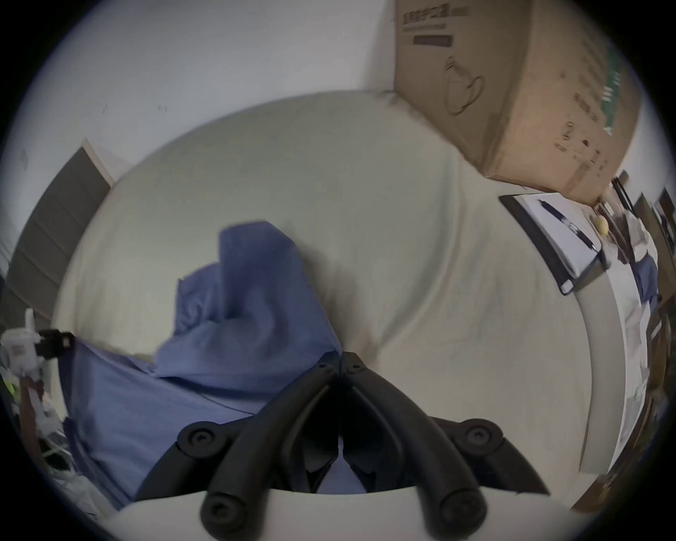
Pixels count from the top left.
**Depth estimate for the surface at (467, 148), please.**
0.265 meters

**Depth estimate for the surface at (396, 169), please.**
0.242 meters

**Depth estimate for the surface at (472, 256), please.**
0.170 meters

**Depth estimate for the surface at (389, 181), please.**
0.228 meters

**Depth estimate for the surface at (211, 283), please.**
0.169 meters

